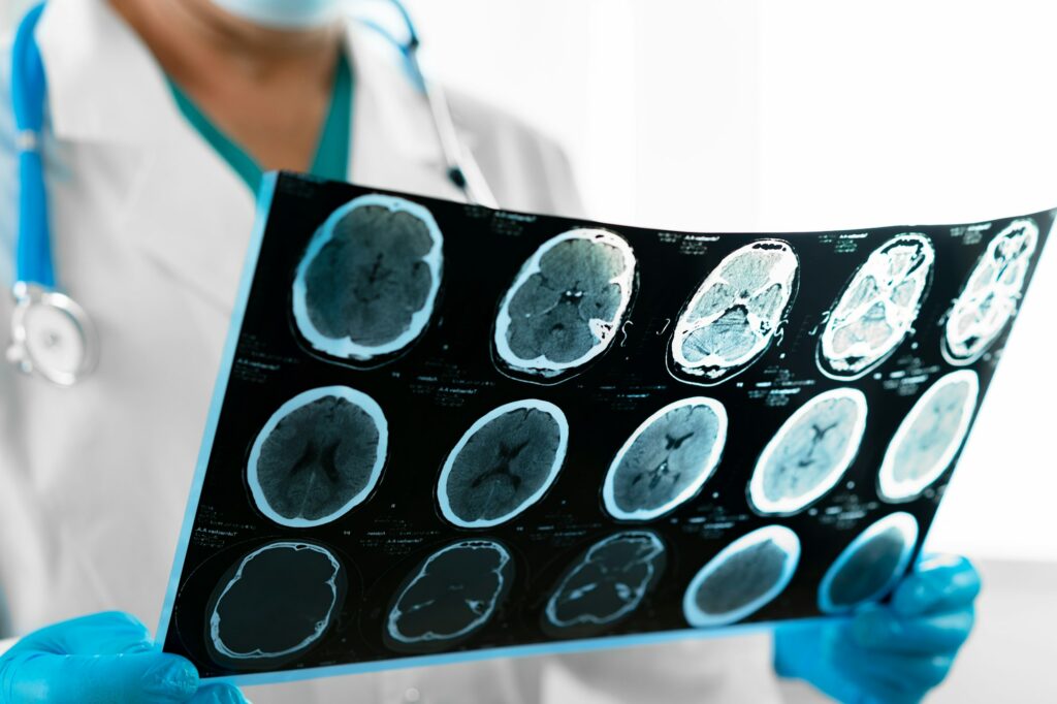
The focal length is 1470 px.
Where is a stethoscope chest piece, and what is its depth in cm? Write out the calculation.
Position in the image: (52, 337)
Endpoints: (15, 285), (81, 379)
Size in the image = √((81 − 15)² + (379 − 285)²) = 115 px
Physical size ≈ 4.9 cm
Depth = focal length × physical size ÷ size in the image = 1470 × 4.9 ÷ 115 = 62.6 cm
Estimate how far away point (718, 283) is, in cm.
53.1
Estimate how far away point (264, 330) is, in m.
0.48
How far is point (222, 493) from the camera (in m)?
0.50
